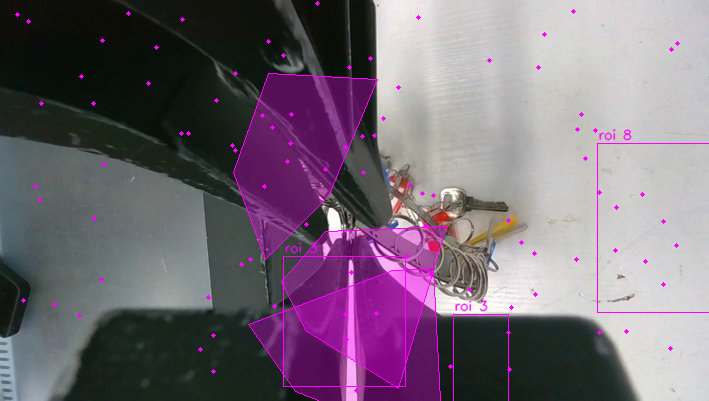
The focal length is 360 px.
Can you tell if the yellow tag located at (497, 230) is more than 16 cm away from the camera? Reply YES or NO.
YES
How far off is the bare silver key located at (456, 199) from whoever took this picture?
29.2 cm
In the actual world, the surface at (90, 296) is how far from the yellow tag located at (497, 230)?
45.9 cm
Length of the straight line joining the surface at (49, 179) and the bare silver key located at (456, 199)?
47.9 cm
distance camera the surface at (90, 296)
42.7 cm
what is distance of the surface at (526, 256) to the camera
28.0 cm
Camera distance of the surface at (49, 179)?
43.8 cm
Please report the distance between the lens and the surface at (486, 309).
29.1 cm
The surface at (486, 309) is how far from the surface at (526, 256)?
5.3 cm
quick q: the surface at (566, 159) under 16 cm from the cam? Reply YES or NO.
NO
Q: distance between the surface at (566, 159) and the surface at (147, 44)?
27.8 cm
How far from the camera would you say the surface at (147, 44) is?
7.6 cm
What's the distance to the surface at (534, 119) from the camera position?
27.3 cm
